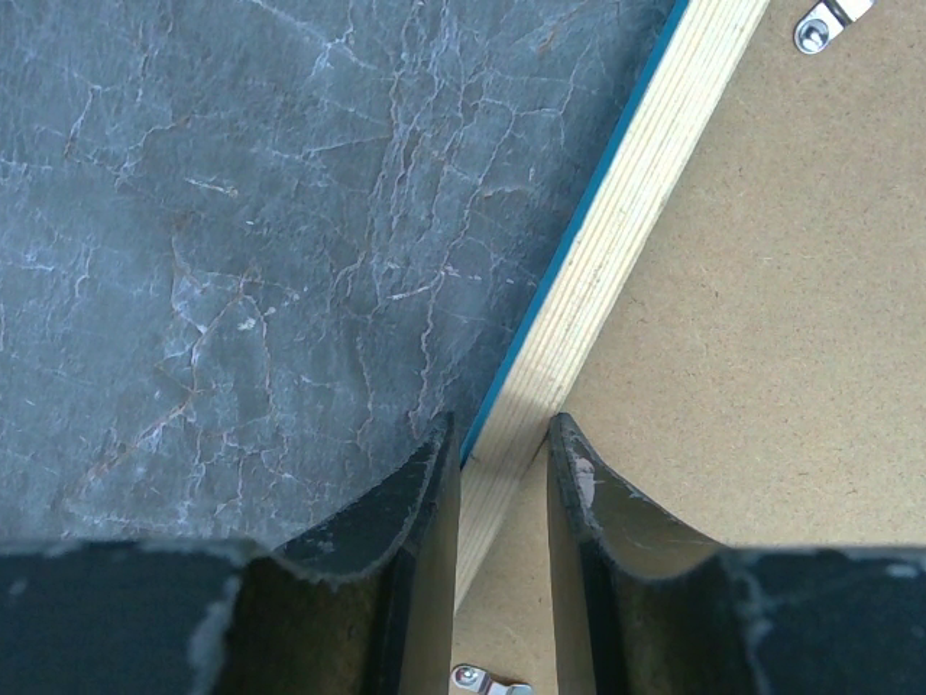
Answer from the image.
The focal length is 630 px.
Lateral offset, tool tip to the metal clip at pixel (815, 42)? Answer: right: 6.7 centimeters
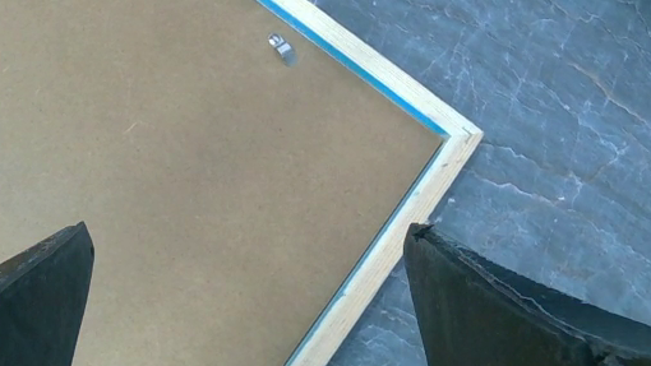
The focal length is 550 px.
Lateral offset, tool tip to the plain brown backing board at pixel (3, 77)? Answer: left: 13.5 centimeters
